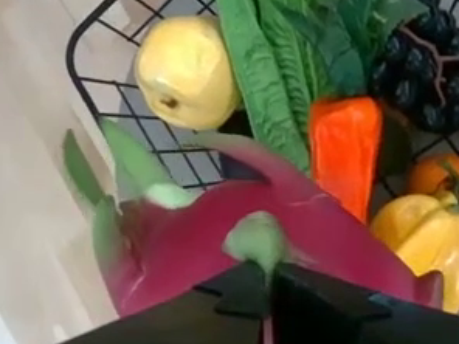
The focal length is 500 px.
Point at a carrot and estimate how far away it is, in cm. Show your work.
Pixel: (346, 120)
Edge pixels: (312, 154), (375, 160)
Size in pixels = sqrt((375 - 312)^2 + (160 - 154)^2) = 63 px
True size ≈ 3.2 cm
Depth = focal length * true size / size in pixels = 500 * 3.2 / 63 = 25.4 cm
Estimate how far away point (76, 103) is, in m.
0.50
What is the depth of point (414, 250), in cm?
22.6
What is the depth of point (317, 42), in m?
0.27
